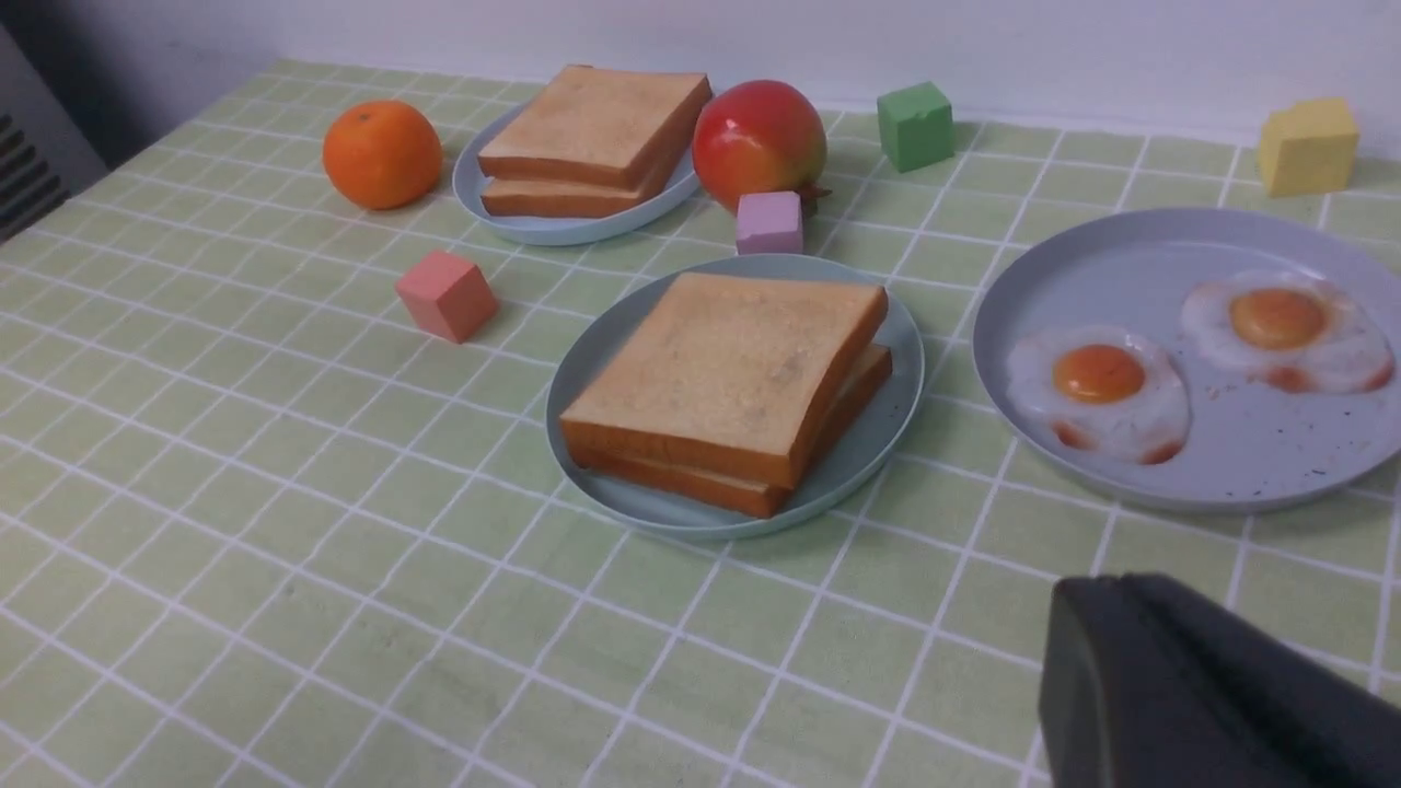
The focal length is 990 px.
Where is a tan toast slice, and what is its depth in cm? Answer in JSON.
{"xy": [713, 395], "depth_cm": 43.3}
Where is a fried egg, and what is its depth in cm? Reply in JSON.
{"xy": [1097, 386], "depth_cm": 44.4}
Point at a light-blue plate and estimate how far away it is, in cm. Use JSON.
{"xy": [663, 512], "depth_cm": 45.1}
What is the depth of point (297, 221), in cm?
71.6
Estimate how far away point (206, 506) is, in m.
0.525
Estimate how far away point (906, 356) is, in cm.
48.0
